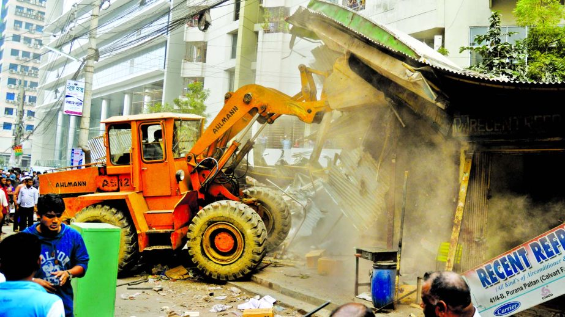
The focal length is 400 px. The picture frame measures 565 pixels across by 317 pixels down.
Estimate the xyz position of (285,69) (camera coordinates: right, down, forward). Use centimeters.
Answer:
(18, -540, 2423)

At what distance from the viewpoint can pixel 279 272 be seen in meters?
8.10

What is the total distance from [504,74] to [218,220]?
7.64 metres

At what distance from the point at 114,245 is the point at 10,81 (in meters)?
81.6

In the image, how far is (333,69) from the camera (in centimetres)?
713

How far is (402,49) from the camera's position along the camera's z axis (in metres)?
6.30

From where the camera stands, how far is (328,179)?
30.7 feet

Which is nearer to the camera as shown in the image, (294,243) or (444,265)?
(444,265)

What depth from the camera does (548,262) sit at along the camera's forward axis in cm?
460

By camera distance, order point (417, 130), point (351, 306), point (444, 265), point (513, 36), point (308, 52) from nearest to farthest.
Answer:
point (351, 306) < point (444, 265) < point (417, 130) < point (308, 52) < point (513, 36)

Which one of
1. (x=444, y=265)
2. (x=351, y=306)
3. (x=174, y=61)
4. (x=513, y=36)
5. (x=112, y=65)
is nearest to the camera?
(x=351, y=306)

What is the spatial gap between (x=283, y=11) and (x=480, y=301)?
76.4 feet

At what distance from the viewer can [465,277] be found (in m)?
5.22

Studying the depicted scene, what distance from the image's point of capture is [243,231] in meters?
7.19

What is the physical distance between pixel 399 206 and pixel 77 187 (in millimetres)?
6644

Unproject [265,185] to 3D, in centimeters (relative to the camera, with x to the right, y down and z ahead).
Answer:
(-51, 83, 1236)

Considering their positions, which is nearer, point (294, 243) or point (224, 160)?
point (224, 160)

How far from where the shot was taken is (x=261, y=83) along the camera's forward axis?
24.8m

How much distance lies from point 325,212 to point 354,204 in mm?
2294

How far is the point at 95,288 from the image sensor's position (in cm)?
466

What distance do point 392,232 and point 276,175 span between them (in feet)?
18.2

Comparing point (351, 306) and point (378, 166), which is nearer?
point (351, 306)

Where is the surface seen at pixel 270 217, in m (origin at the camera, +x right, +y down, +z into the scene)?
(-0.28, 1.34, 9.14)
